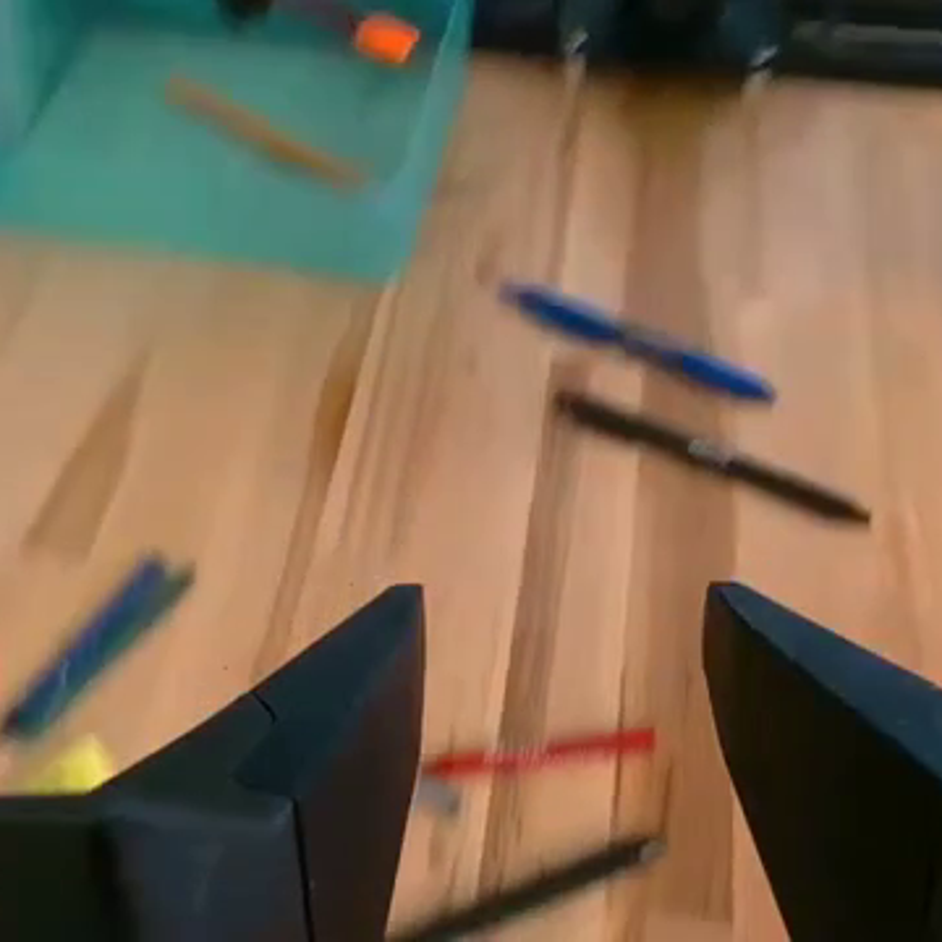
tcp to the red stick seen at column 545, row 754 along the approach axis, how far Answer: 16.5cm
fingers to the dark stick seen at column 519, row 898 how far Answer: 22.5cm
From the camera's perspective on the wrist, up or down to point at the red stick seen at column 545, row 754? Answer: Down
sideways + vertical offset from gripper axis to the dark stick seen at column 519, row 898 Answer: 0.3cm left and 18.5cm down
